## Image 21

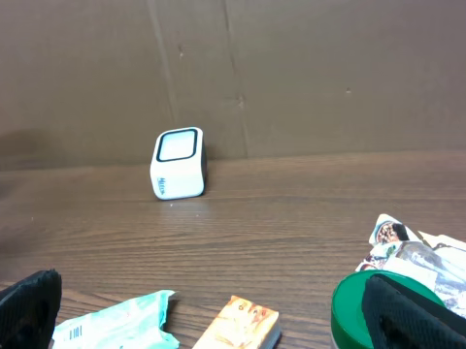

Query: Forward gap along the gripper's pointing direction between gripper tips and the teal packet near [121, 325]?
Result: About 13.6 centimeters.
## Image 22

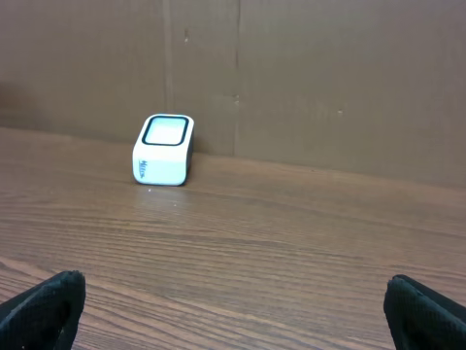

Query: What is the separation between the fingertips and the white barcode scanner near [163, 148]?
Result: About 44.8 centimeters.
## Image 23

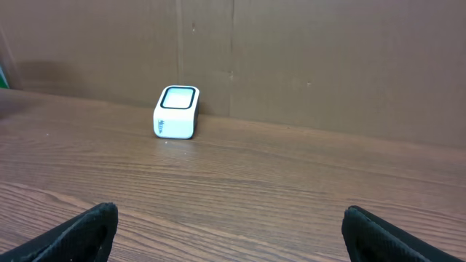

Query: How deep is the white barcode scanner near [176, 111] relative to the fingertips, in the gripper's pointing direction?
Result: About 41.8 centimeters.
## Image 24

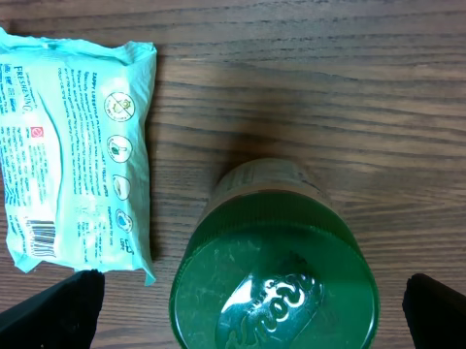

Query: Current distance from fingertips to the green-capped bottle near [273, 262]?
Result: About 1.4 centimeters.
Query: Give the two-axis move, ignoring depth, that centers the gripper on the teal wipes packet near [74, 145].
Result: 8.6 centimeters left; 2.1 centimeters up.
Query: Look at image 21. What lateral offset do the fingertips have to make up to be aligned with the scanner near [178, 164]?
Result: 6.1 centimeters left.
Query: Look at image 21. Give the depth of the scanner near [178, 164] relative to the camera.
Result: About 53.2 centimeters.
